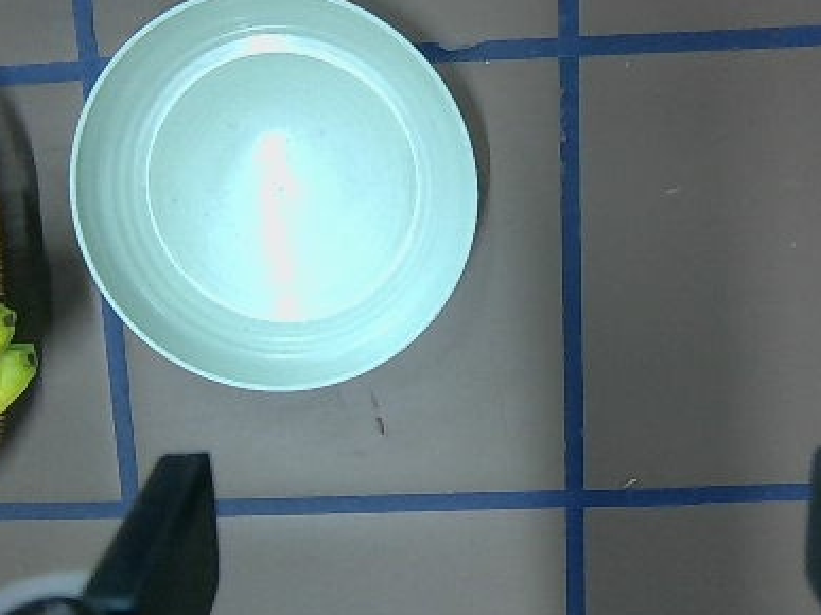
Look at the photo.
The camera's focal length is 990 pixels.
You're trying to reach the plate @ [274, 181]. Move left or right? Left, I think.
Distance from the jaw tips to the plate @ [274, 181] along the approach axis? I'd say 34.0 centimeters.
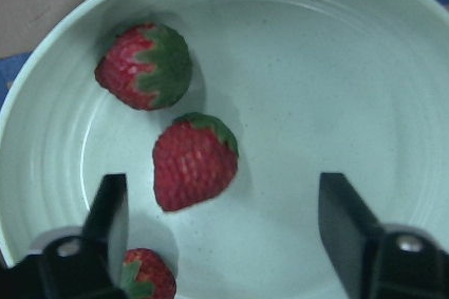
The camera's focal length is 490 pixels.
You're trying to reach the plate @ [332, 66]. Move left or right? Right, I think.
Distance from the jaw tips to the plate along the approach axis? I'd say 3.7 centimeters.
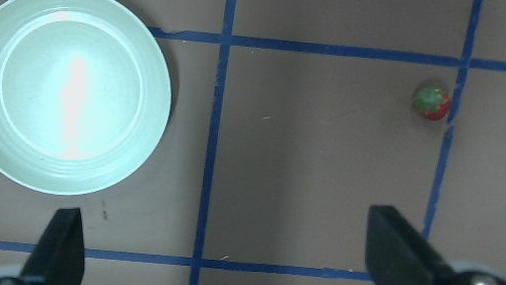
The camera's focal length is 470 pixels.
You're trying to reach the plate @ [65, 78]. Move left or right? Left, I think.
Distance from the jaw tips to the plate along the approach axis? I'd say 30.4 centimeters.
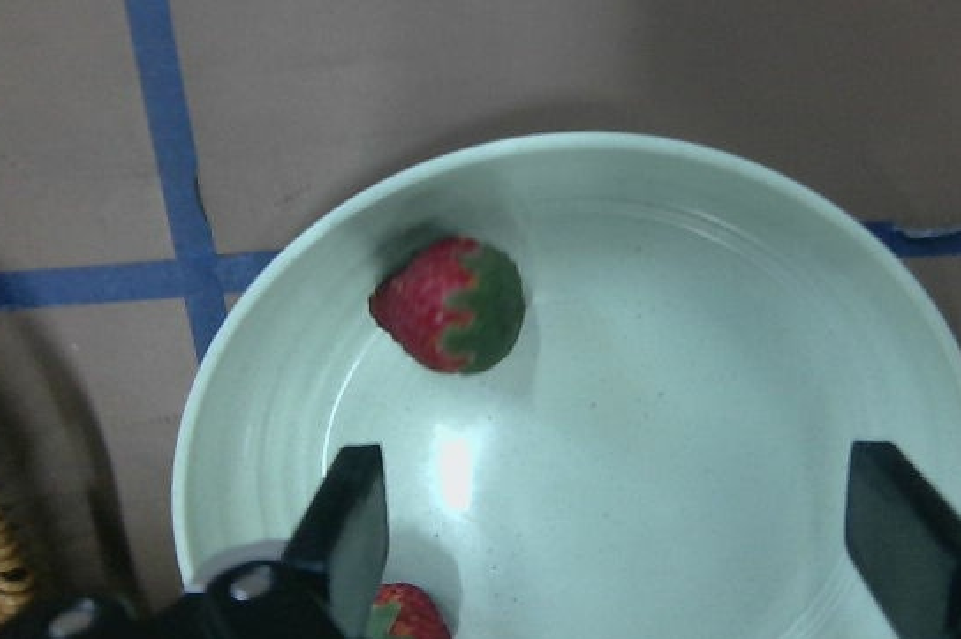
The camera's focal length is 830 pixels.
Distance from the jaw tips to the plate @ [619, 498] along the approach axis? I'd say 5.4 centimeters.
